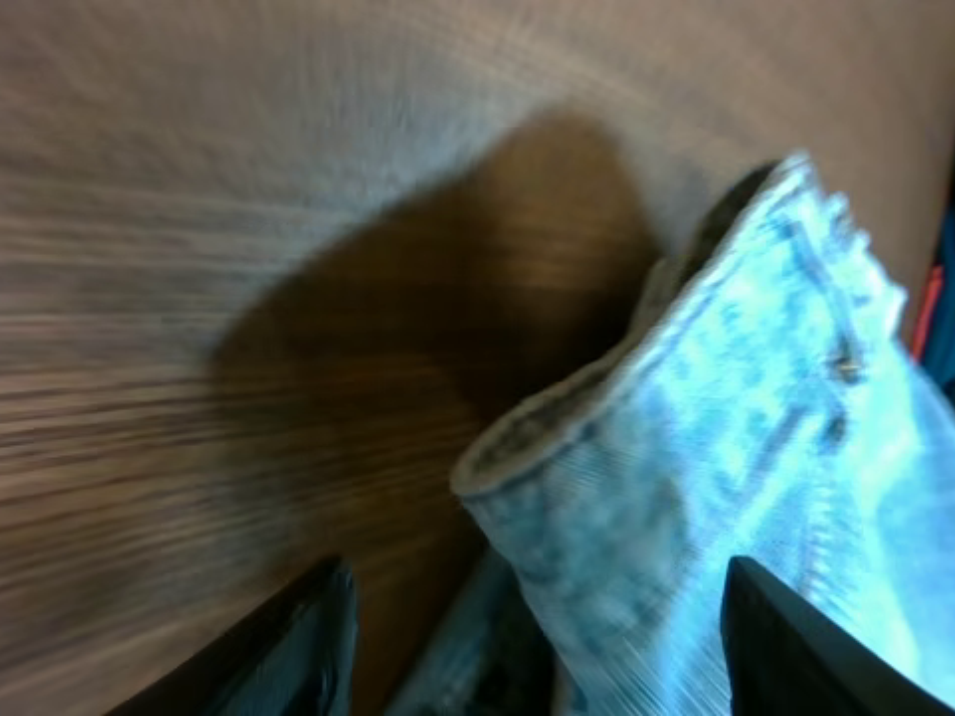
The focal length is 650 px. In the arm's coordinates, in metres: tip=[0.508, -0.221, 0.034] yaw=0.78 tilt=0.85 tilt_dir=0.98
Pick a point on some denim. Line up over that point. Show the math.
Denim: at (615, 508)
Going straight down, the gripper lands at: (351, 480)
Gap right in the image ≈ 0.021 m
Gap up in the image ≈ 0.004 m
Image right, in the arm's axes = (cos(yaw), sin(yaw)) = (cos(0.78), sin(0.78)) = (0.711, 0.703)
Image up, in the arm's axes = (-sin(yaw), cos(yaw)) = (-0.703, 0.711)
Move = gap right × image right + gap up × image up = 0.021 × (0.711, 0.703) + 0.004 × (-0.703, 0.711) = (0.012, 0.018) m
Goal = tip + move = (0.508, -0.221) + (0.012, 0.018) = (0.520, -0.203) m
Distance to move = √(0.012² + 0.018²) = 0.022 m
Lined up before moving (within 0.02 m)? 0.022 ≥ 0.02, so no
